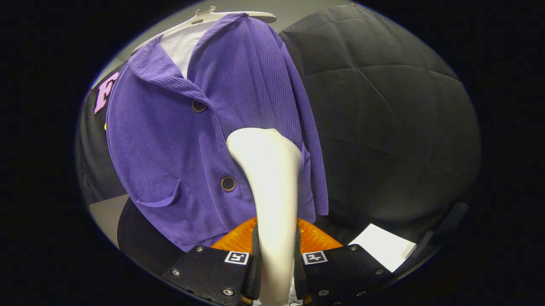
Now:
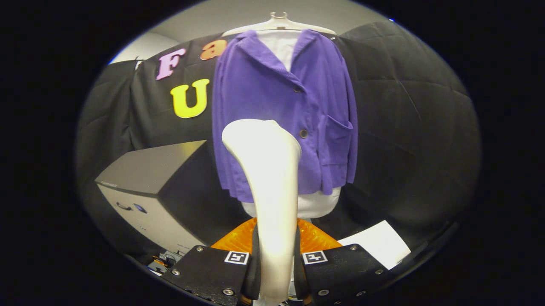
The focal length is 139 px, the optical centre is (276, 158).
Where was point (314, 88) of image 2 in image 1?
[225, 92]
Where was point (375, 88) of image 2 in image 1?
[326, 81]
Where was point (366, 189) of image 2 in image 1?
[338, 197]
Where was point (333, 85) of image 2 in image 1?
[261, 80]
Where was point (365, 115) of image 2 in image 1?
[317, 116]
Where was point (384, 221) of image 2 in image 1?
[371, 224]
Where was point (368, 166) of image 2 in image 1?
[334, 173]
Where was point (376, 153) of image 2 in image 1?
[340, 157]
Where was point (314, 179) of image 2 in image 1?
hidden
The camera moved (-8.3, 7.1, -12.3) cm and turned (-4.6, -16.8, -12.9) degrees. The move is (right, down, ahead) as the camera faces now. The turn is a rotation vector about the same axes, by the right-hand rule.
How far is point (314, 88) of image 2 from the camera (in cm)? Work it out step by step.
In image 1: (225, 92)
Lens distortion: too large to triangulate
Depth by eye ≈ 27.2 cm
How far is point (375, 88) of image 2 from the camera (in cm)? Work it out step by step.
In image 1: (326, 81)
Lens distortion: too large to triangulate
Depth by eye ≈ 51.4 cm
